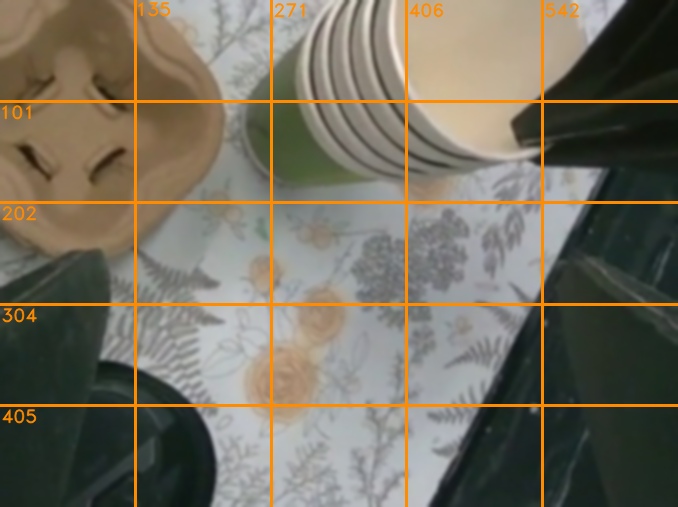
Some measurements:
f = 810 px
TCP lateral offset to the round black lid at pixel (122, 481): 92 millimeters to the left
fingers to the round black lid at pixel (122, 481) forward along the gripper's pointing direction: 35 millimeters
